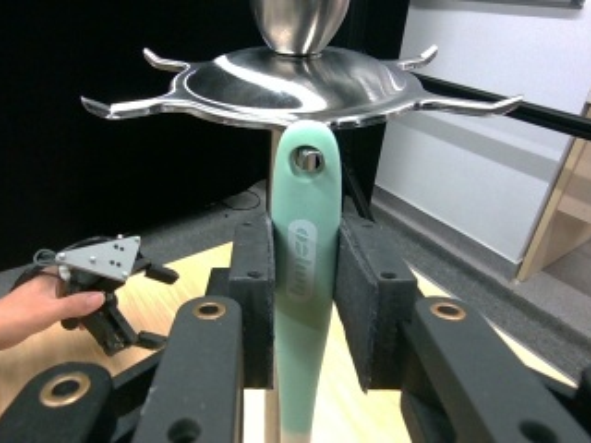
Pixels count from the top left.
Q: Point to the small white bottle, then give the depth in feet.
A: I'd need a view that shows the small white bottle, and this one doesn't.
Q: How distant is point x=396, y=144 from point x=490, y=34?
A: 1.9 feet
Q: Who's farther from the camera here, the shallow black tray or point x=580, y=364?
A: I don't see a shallow black tray.
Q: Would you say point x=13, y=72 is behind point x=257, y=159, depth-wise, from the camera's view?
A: no
